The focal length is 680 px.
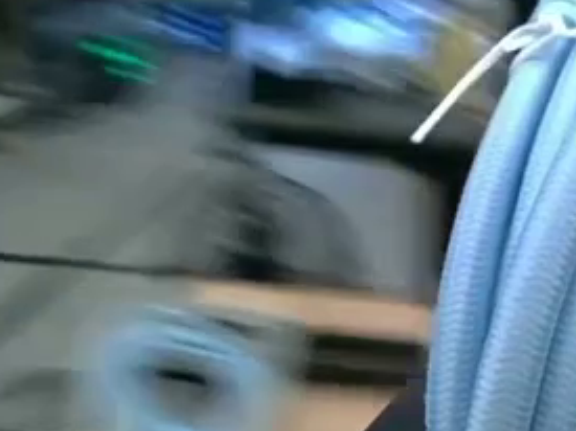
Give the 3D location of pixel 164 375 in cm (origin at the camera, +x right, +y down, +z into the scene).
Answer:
(-10.0, 13.4, 58.2)

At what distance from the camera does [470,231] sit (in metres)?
0.078

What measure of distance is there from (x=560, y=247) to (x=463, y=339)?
0.051 feet

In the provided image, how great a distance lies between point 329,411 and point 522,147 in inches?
20.62

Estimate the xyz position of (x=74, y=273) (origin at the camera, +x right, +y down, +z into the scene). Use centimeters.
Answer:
(-74.7, 21.5, 259.2)

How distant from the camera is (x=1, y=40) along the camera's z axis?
423.8 cm

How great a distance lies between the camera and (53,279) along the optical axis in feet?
8.361

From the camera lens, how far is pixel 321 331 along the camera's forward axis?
65.3 centimetres

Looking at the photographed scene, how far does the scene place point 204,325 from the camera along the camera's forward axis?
605mm

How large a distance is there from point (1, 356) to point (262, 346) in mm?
1772

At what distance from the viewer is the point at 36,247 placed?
2.747 meters

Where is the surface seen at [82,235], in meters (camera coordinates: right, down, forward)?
(-0.780, 0.087, 2.836)

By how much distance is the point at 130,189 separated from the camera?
10.743 ft

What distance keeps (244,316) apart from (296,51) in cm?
52.8

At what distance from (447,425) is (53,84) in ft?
14.813

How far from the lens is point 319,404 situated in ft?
1.903

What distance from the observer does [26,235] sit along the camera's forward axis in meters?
2.848
